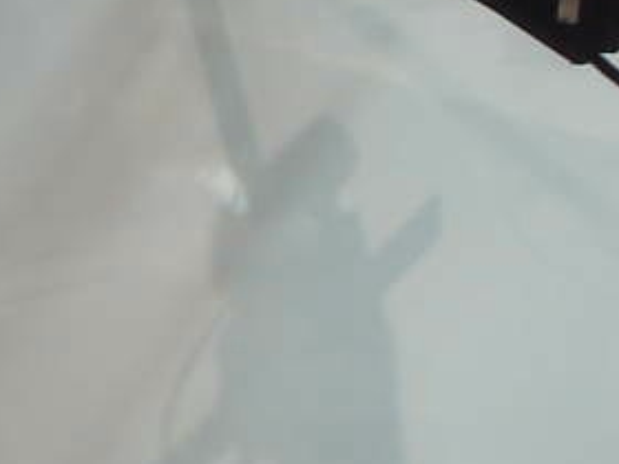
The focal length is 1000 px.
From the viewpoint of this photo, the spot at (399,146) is 57.6cm away.
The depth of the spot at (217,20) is 50.4cm.
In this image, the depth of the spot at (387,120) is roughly 56.7cm.
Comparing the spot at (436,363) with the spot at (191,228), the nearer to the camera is the spot at (191,228).
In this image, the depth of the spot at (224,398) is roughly 56.6cm.
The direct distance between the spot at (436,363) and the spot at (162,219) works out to 21.4cm.
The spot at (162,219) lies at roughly 51.8cm from the camera.
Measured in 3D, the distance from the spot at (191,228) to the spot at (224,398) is 10.5cm.
